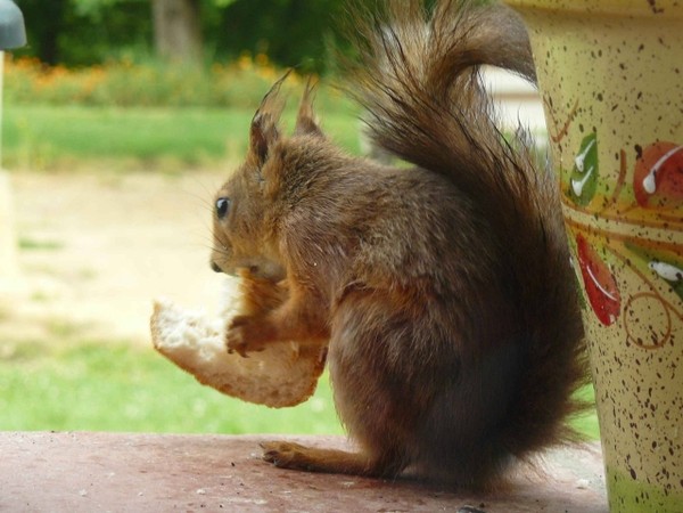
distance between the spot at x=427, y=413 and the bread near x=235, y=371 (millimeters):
123
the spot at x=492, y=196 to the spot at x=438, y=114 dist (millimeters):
41
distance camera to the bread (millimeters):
876
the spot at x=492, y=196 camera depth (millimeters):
787
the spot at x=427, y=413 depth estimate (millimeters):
783
